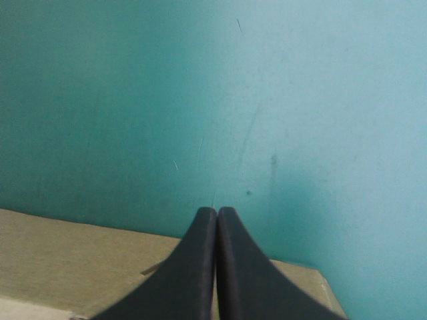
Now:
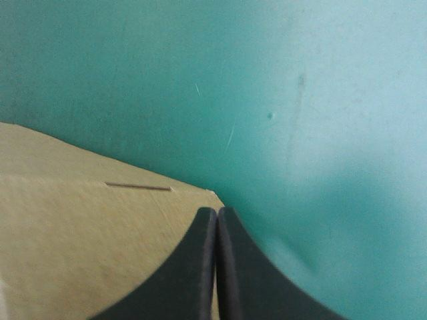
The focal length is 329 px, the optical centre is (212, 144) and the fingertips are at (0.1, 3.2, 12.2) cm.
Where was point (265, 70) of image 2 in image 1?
[240, 150]
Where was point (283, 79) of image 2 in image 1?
[258, 159]
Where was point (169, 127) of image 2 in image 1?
[149, 202]
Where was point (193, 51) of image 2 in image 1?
[167, 130]
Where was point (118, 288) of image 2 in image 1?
out of view
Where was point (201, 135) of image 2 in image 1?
[184, 210]
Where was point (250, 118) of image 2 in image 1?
[230, 194]
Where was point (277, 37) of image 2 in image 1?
[249, 121]
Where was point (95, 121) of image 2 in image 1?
[67, 196]
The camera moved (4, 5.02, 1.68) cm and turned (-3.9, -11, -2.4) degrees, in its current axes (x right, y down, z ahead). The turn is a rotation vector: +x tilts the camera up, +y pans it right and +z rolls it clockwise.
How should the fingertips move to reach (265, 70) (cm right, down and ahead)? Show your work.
Match in image 1: (240, 150)
Lens distortion: small
With the camera's turn undone = (240, 150) rotated by (3.9, 11, 2.4) degrees = (306, 130)
Shift in y = 130 - 70 = 60 px
Pixels from centre = 130 - 144 = -14 px
Depth = (focal length * move down - pixels from centre * move ahead) / shift = (329 * 5.02 - (-14) * 1.68) / 60 = (1651.58 - (-23.52)) / 60 = 1675.1 / 60 = 27.9 cm
Right of the camera = (x - centre x) * depth / focal length = (265 - 212) * 27.9 / 329 = 4.5 cm
Down from the camera = (y - centre y) * depth / focal length = (70 - 144) * 27.9 / 329 = -6.3 cm
From the fingertips = (right, down, depth) - fingertips = (4.5, -6.3, 27.9) - (0.1, 3.2, 12.2) = (4.4, -9.5, 15.7) cm
Between the fingers? no
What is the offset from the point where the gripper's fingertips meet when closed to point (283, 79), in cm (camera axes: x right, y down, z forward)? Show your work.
Match in image 1: (258, 159)
Lens distortion: small
With the camera's turn undone = (258, 159) rotated by (3.9, 11, 2.4) degrees = (325, 140)
Shift in y = 140 - 79 = 61 px
Pixels from centre = 140 - 144 = -4 px
Depth = (focal length * move down - pixels from centre * move ahead) / shift = (329 * 5.02 - (-4) * 1.68) / 61 = (1651.58 - (-6.72)) / 61 = 1658.3 / 61 = 27.2 cm
Right of the camera = (x - centre x) * depth / focal length = (283 - 212) * 27.2 / 329 = 5.9 cm
Down from the camera = (y - centre y) * depth / focal length = (79 - 144) * 27.2 / 329 = -5.4 cm
From the fingertips = (right, down, depth) - fingertips = (5.9, -5.4, 27.2) - (0.1, 3.2, 12.2) = (5.8, -8.6, 15.0) cm
Between the fingers? no
